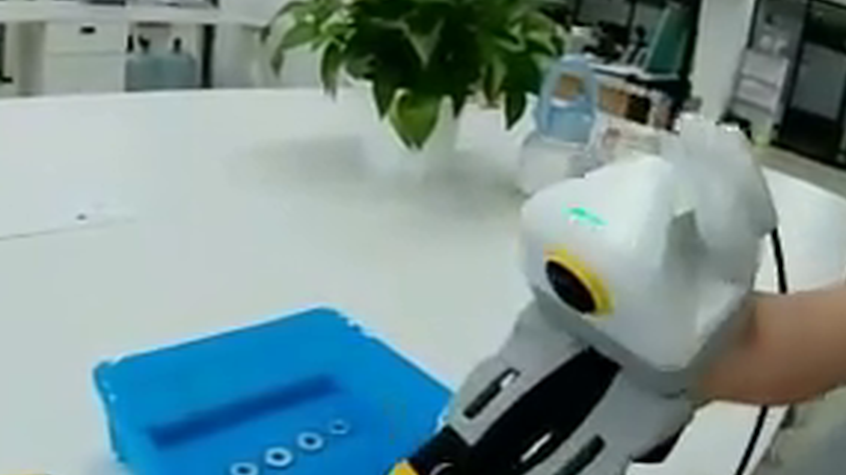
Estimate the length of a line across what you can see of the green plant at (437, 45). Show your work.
Physical span ≈ 32.9 cm
Edges: (321, 73), (552, 18)
Apparent span = √((552 − 321)² + (73 − 18)²) = 237 px
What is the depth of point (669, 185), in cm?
17.9
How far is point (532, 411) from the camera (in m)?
0.22
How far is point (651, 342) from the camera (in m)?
0.18
